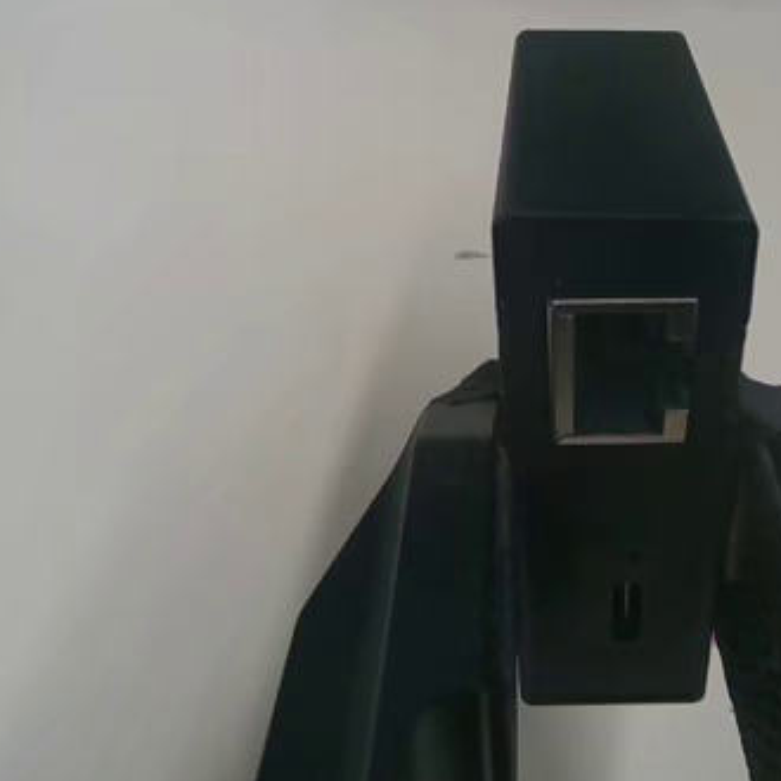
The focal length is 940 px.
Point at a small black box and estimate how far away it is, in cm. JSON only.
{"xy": [618, 259], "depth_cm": 7.1}
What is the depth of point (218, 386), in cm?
16.5
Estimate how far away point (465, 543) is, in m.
0.066
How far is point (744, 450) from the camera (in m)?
0.078
